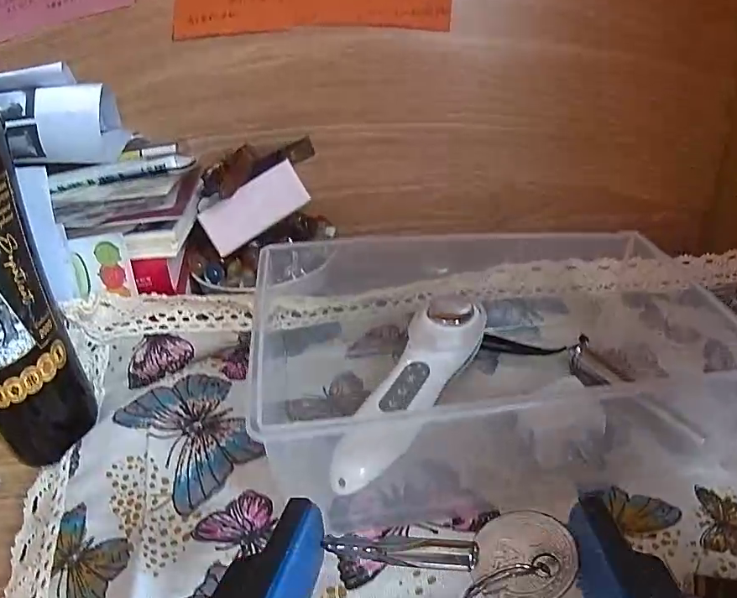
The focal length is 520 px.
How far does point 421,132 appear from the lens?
0.41m

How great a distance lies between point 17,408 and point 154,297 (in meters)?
0.11

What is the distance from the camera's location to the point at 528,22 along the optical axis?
37.0 centimetres

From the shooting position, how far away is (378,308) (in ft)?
1.20

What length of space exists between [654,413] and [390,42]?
323 millimetres

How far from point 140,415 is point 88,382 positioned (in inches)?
2.32

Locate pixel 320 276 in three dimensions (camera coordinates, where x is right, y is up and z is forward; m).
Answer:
(-0.032, 0.015, 0.340)

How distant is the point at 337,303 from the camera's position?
1.157ft

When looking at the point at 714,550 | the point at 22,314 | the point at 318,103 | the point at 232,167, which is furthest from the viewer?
the point at 318,103

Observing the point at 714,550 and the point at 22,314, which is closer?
the point at 714,550

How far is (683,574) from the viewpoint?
179 mm

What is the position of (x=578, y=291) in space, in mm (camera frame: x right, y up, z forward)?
(171, 9, 399)

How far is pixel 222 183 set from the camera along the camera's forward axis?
12.57 inches

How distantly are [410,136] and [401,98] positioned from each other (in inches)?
1.31

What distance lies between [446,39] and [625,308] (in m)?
0.26

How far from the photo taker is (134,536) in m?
0.21

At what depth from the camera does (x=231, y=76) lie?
0.36 meters

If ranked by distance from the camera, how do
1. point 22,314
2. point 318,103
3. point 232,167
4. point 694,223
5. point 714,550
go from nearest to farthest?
1. point 714,550
2. point 22,314
3. point 232,167
4. point 318,103
5. point 694,223

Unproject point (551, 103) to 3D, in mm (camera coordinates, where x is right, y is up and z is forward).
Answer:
(153, 177, 411)

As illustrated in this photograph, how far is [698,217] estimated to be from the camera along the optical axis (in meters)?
0.49

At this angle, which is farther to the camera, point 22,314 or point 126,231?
point 126,231

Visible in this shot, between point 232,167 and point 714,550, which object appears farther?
point 232,167

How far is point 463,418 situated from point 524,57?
33.5 cm
